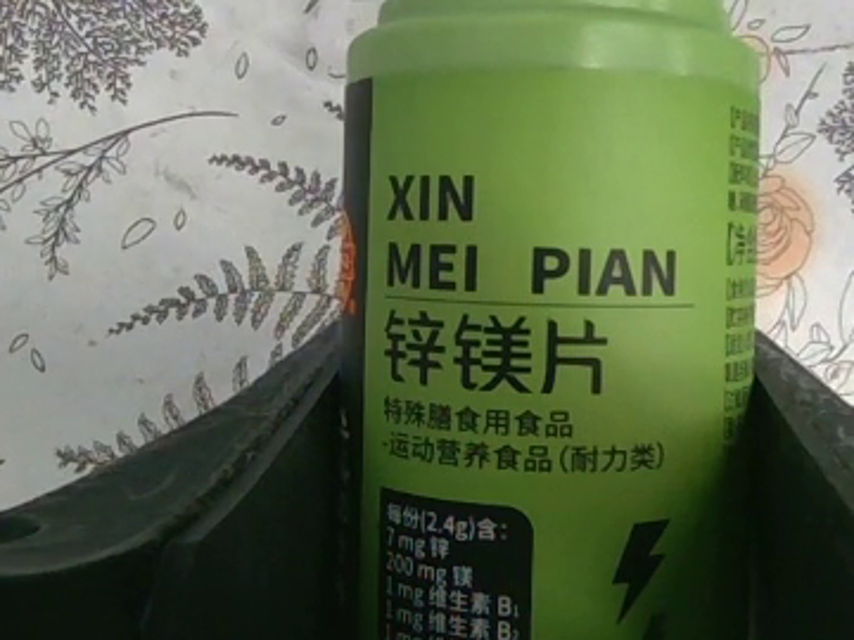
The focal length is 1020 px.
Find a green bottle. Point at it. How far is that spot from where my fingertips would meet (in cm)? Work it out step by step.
Where the fingertips would meet: at (544, 348), depth ≈ 14.9 cm
Green bottle: at (546, 186), depth ≈ 9.9 cm
Forward = object depth − fingertip depth = 9.9 − 14.9 = -5.0 cm
Right of the fingertips ≈ 0.1 cm
Down from the fingertips ≈ -2.2 cm
Distance = √(forward² + right² + down²) = √((-5.0)² + 0.1² + (-2.2)²) = 5.5 cm
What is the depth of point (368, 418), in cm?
10.7
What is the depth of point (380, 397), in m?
0.11
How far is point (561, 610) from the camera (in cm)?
9.9
